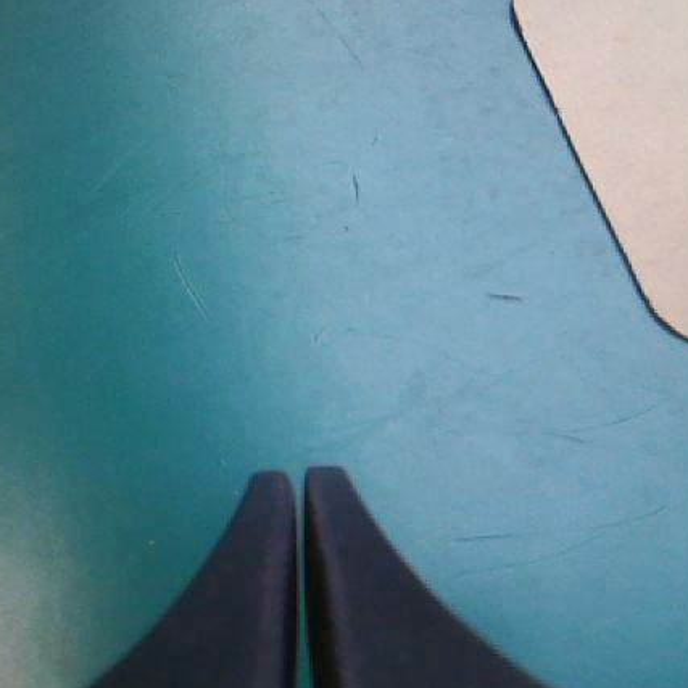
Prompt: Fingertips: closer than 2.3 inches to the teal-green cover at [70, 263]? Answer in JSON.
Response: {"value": false}

